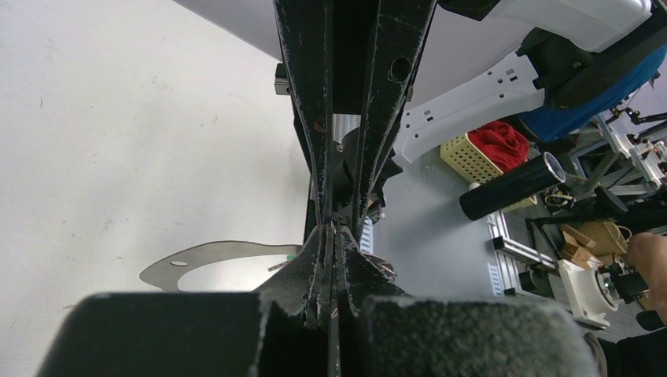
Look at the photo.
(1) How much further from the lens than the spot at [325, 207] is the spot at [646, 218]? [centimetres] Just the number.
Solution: 246.7
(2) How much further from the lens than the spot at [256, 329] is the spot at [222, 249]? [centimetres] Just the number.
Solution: 39.3
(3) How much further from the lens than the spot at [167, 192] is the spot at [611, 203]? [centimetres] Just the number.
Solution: 221.1
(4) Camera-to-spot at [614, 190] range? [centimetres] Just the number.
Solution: 283.5
